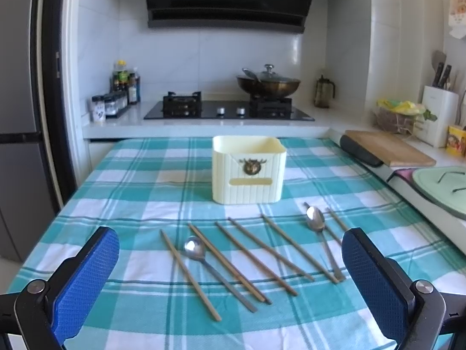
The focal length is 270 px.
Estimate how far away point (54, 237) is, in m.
0.426
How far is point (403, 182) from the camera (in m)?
0.580
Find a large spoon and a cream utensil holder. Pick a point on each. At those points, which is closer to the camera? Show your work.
Large spoon: pixel (194, 250), depth ≈ 42.2 cm
Cream utensil holder: pixel (249, 165), depth ≈ 55.9 cm
Comparison: 42.2 < 55.9
Closer: large spoon
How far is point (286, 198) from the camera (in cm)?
62.3
